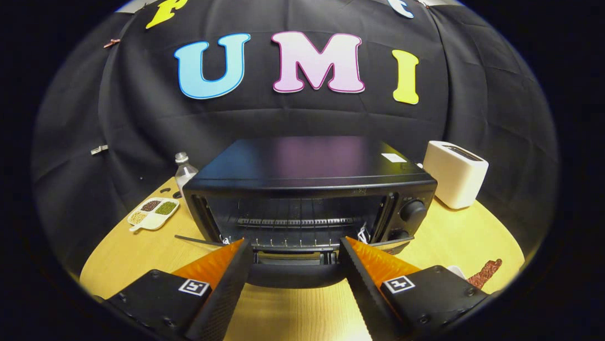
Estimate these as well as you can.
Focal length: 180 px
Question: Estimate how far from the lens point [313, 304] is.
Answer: Approx. 8 inches.

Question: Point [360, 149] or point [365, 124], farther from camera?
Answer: Point [365, 124].

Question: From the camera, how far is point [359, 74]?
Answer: Approx. 23 inches.

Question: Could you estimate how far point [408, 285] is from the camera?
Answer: Approx. 2 inches.

